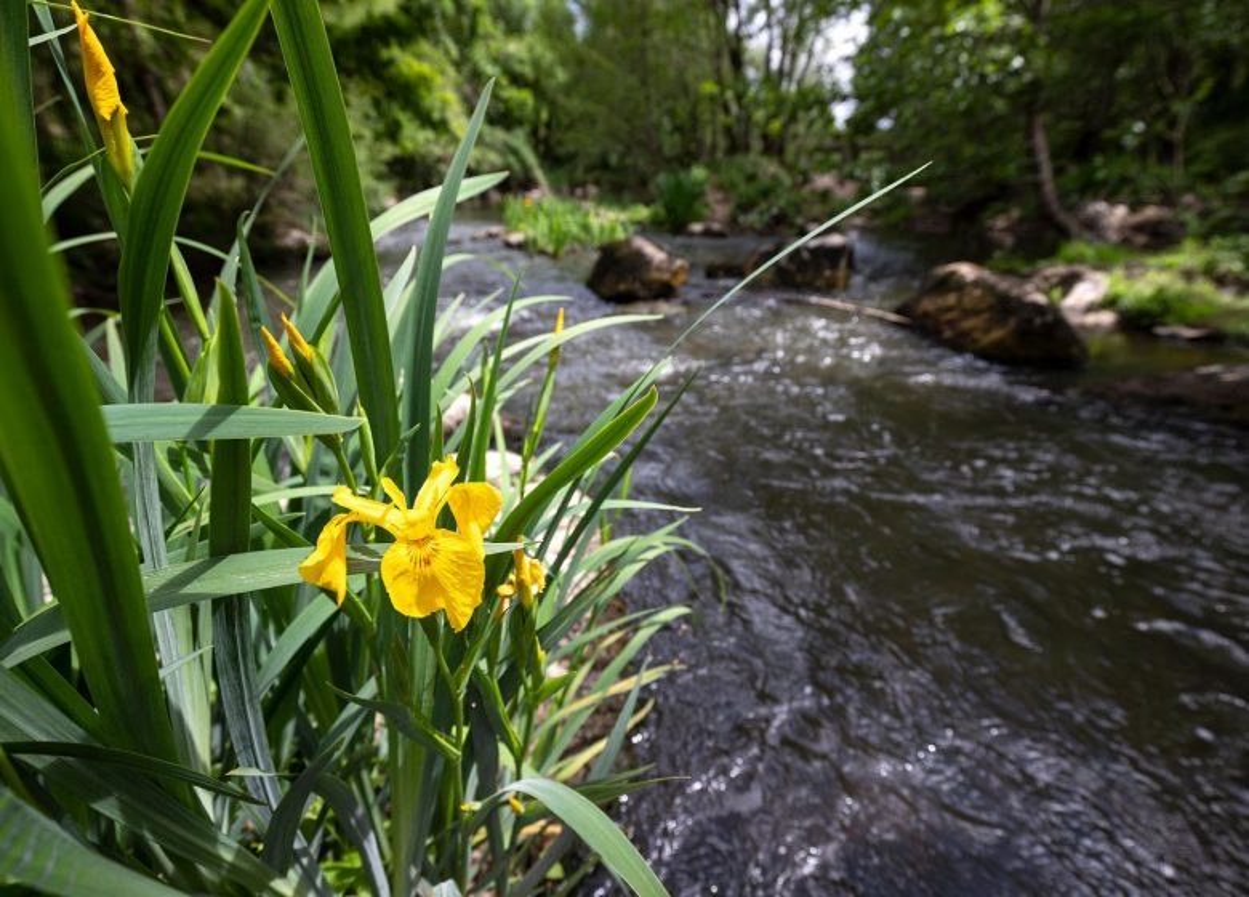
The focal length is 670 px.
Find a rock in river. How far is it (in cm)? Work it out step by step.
Position in the image: (993, 317)
Edges: (919, 292), (1086, 351)
Size in pixels = √((1086 - 919)² + (351 - 292)²) = 177 px
Real size ≈ 81.0 cm
Depth = focal length × real size / size in pixels = 670 × 81.0 / 177 = 306.6 cm
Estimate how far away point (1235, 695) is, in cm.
132.5
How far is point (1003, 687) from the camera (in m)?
1.334
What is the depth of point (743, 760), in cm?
118.9
